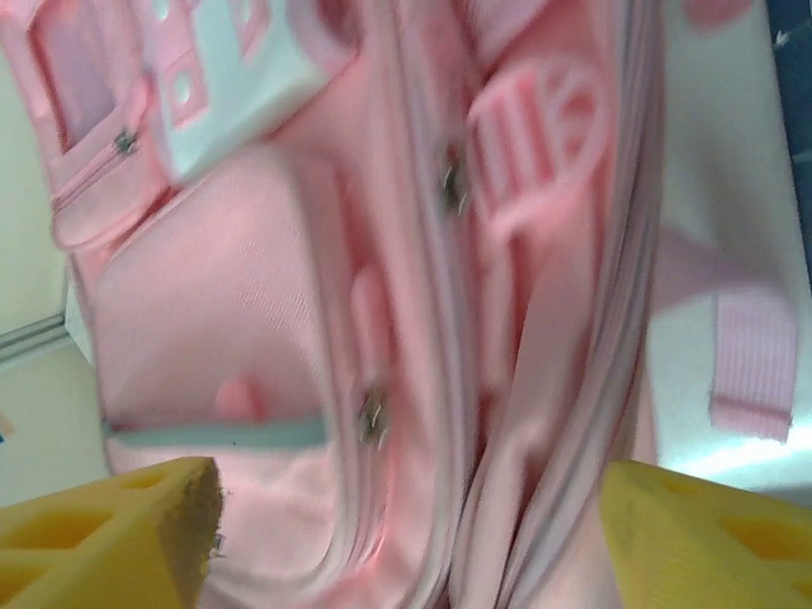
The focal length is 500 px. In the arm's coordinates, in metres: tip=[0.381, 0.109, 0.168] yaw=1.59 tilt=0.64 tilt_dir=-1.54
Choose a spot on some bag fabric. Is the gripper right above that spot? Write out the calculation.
Bag fabric: pixel (348, 250)
Spot straight below the gripper: (636, 250)
Offset right in the image ≈ -0.064 m
Offset up in the image ≈ 0.016 m
Image right, in the arm's axes = (cos(yaw), sin(yaw)) = (cos(1.59), sin(1.59)) = (-0.019, 1.000)
Image up, in the arm's axes = (-sin(yaw), cos(yaw)) = (-1.000, -0.019)
Move = offset right × image right + offset up × image up = -0.064 × (-0.019, 1.000) + 0.016 × (-1.000, -0.019) = (-0.015, -0.064) m
Target = tip + move = (0.381, 0.109) + (-0.015, -0.064) = (0.366, 0.045) m
Distance to move = √((-0.015)² + (-0.064)²) = 0.066 m
Lined up (within 0.02 m)? 0.066 ≥ 0.02, so no
